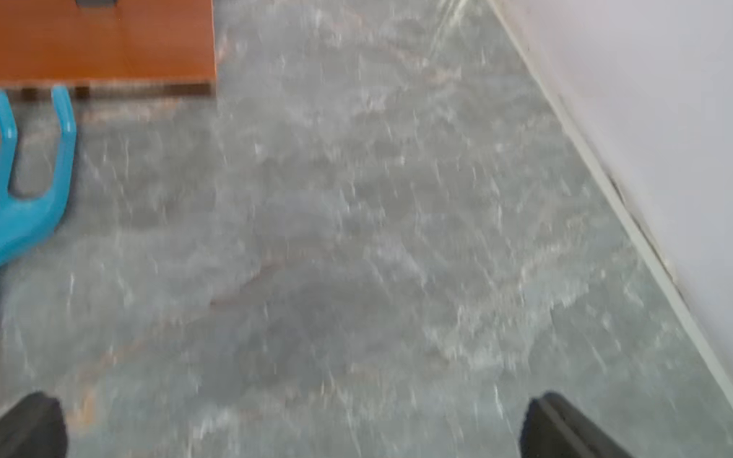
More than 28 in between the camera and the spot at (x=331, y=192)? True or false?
false

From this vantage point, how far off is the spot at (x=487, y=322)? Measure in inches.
11.4

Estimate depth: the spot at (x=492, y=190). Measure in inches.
13.1

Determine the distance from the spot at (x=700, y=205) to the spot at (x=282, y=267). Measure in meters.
0.248

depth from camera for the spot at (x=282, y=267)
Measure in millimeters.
265

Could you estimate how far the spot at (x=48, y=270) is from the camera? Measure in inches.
8.8

